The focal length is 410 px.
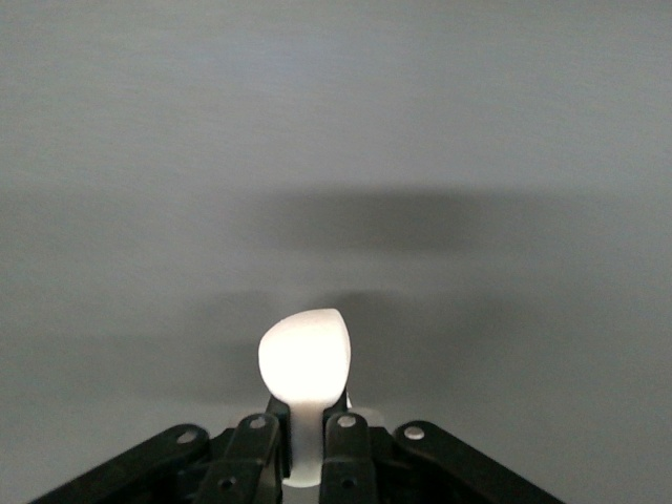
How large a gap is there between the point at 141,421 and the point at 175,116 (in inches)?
6.30

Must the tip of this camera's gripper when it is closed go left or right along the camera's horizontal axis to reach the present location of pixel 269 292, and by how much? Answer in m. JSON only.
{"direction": "left", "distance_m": 0.024}

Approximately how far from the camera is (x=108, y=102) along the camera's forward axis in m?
0.172

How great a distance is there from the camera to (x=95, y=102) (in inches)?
6.78

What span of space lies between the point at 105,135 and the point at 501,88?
173 mm

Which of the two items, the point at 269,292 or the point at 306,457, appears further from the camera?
the point at 269,292

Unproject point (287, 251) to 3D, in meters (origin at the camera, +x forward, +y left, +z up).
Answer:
(0.193, 0.025, 0.002)

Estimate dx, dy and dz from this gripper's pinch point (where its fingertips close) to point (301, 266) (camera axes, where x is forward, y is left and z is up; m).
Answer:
(0.031, 0.008, 0.058)

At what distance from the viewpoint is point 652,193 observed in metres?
0.189

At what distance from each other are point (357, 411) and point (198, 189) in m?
0.137

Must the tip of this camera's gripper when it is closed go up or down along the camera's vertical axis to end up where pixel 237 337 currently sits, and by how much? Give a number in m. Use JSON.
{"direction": "up", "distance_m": 0.021}

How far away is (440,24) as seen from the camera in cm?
16.7

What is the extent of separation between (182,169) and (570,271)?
0.626 ft

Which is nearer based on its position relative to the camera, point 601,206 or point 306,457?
point 306,457

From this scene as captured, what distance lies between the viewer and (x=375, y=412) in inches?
8.56

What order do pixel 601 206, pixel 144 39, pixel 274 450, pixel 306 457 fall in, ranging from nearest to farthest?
1. pixel 274 450
2. pixel 306 457
3. pixel 144 39
4. pixel 601 206

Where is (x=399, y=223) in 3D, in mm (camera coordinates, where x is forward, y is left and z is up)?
(190, -28, 16)

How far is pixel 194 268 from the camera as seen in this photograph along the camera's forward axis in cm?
19.4

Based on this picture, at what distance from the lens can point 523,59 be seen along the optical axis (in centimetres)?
17.2

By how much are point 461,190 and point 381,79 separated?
6.1 centimetres

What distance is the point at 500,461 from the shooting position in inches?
9.09

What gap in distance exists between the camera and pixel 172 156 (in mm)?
180

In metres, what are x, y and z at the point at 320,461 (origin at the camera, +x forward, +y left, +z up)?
(0.133, 0.006, -0.067)

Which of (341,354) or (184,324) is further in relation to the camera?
(184,324)

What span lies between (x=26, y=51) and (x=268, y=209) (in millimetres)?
116

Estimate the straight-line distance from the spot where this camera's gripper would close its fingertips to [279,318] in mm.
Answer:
53

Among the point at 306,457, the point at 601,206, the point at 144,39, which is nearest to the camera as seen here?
the point at 306,457
